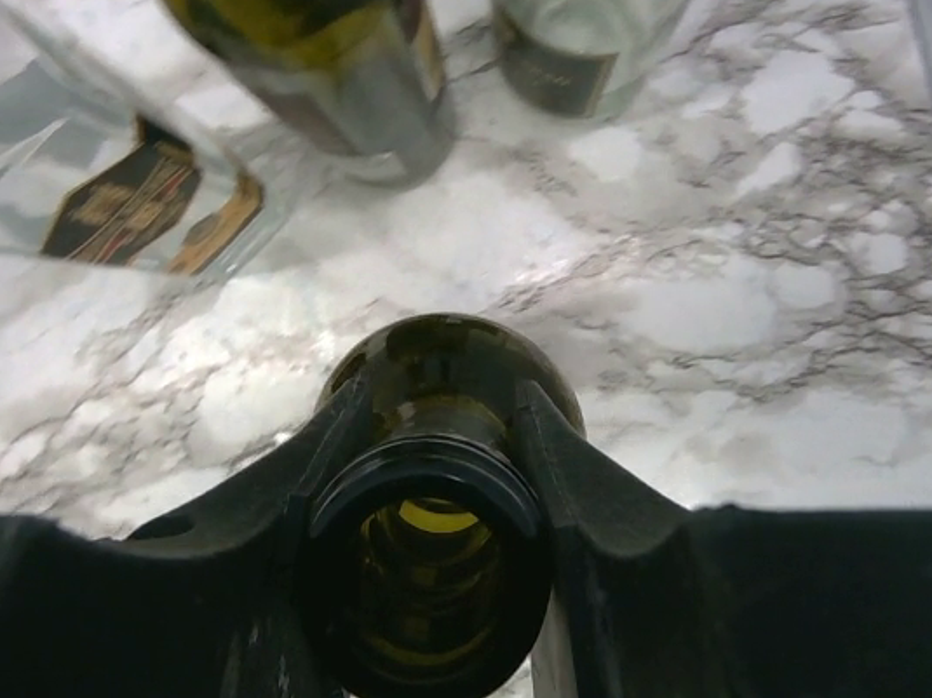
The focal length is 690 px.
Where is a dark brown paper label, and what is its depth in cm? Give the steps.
Pixel: (561, 82)
Edges: (501, 50), (601, 90)
Apparent size = sqrt((601 - 501)^2 + (90 - 50)^2) = 108 px
True size: about 4.8 cm
Distance from the camera = focal length * true size / apparent size = 690 * 4.8 / 108 = 30.7 cm
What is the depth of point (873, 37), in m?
0.36
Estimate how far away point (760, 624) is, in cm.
3.5
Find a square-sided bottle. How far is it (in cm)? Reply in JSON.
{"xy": [42, 157], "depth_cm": 18.9}
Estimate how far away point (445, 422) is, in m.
0.12
